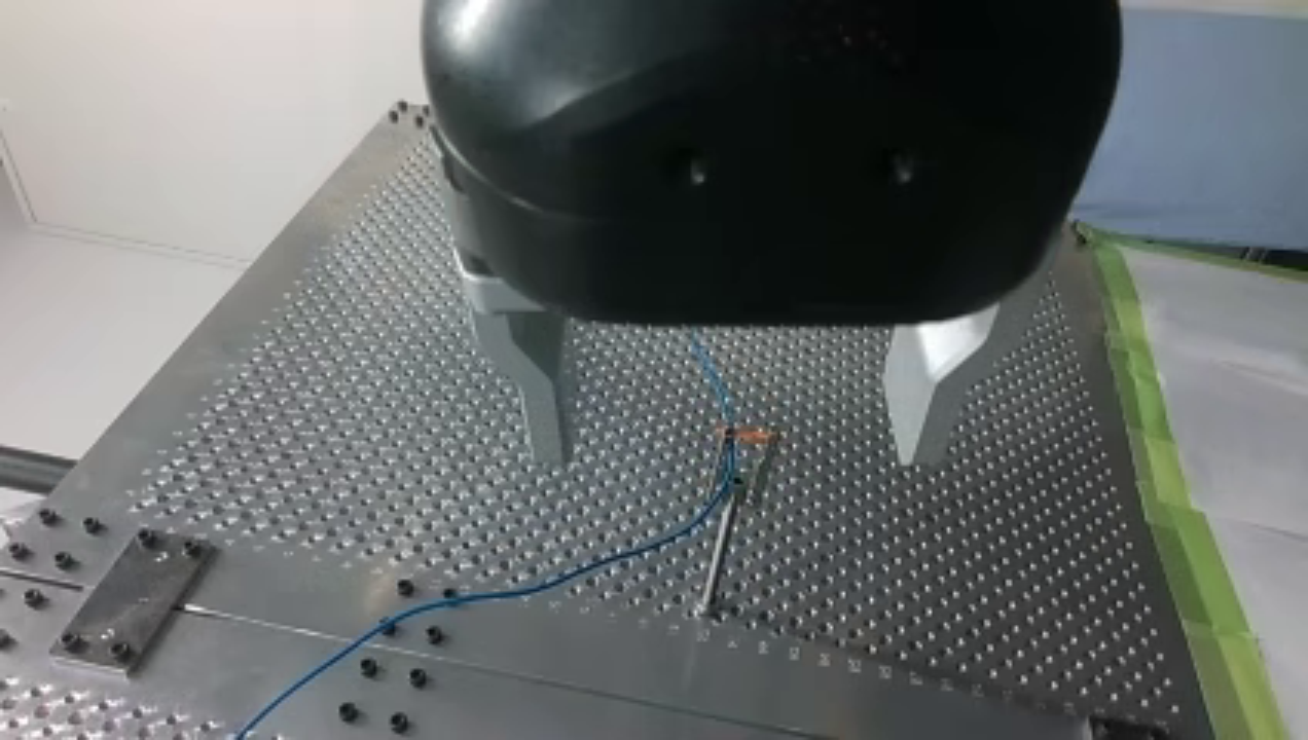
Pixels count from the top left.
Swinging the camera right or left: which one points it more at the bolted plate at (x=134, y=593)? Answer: Left
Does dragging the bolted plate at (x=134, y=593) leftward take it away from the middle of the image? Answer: Yes
